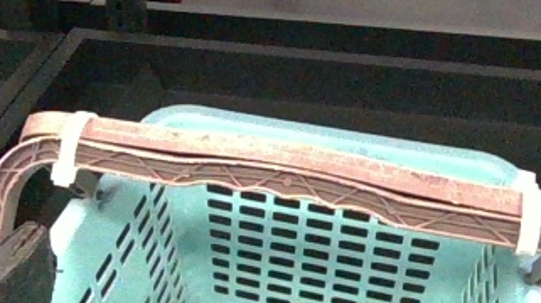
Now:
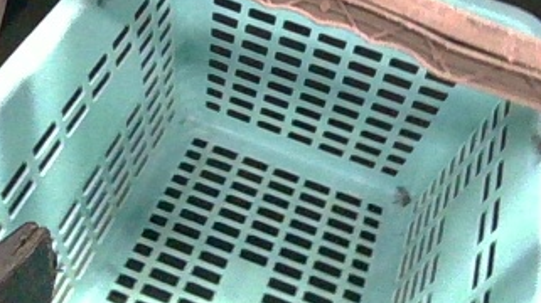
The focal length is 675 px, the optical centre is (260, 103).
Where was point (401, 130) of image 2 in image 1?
[404, 285]
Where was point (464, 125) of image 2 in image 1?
[461, 270]
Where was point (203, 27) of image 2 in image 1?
[200, 215]
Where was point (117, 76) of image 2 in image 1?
[123, 273]
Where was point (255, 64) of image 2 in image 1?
[254, 243]
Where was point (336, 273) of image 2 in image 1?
out of view
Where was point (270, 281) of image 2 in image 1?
out of view
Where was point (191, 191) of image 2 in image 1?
out of view
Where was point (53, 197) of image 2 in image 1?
out of view
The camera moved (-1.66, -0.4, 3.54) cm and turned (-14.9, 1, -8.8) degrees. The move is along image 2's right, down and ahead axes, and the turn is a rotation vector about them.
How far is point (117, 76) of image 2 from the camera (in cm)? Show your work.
In image 1: (123, 273)
Lens distortion: small
With the camera's turn undone = (123, 273) rotated by (14.9, -1, 8.8) degrees = (104, 72)
Shift in x = 104 − 117 = -13 px
Pixels from centre = 104 − 260 = -156 px
Depth = (focal length × move right − pixels from centre × move ahead) / shift = (675 × (-1.66) − (-156) × 3.54) / (-13) = (-1120.5 − (-552.24)) / (-13) = -568.26 / (-13) = 43.7 cm
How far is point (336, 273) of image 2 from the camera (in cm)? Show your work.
In image 1: out of view, so can't triangulate
Estimated depth ≈ 51.9 cm
